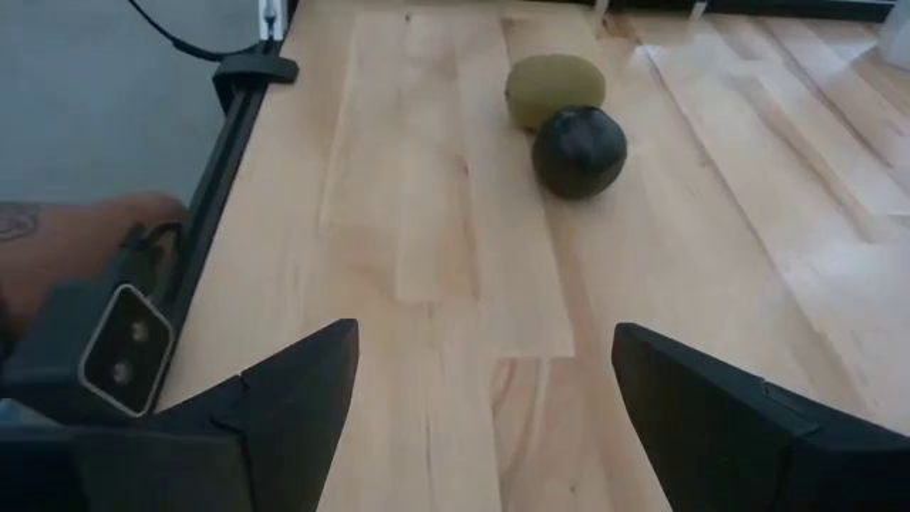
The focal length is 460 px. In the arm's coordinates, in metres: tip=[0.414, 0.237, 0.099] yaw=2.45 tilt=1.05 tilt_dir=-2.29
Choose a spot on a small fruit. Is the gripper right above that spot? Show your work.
Small fruit: at (555, 80)
Spot straight below the gripper: (464, 469)
Offset right in the picture ≈ 0.062 m
Offset up in the picture ≈ 0.238 m
Picture right, in the arm's axes = (cos(yaw), sin(yaw)) = (cos(2.45), sin(2.45)) = (-0.770, 0.638)
Picture up, in the arm's axes = (-sin(yaw), cos(yaw)) = (-0.638, -0.770)
Move = offset right * picture right + offset up * picture up = 0.062 * (-0.770, 0.638) + 0.238 * (-0.638, -0.770) = (-0.200, -0.144) m
Target = tip + move = (0.414, 0.237) + (-0.200, -0.144) = (0.214, 0.093) m
Length of the move = sqrt((-0.200)^2 + (-0.144)^2) = 0.246 m
Lined up (within 0.02 m)? 0.246 >= 0.02, so no
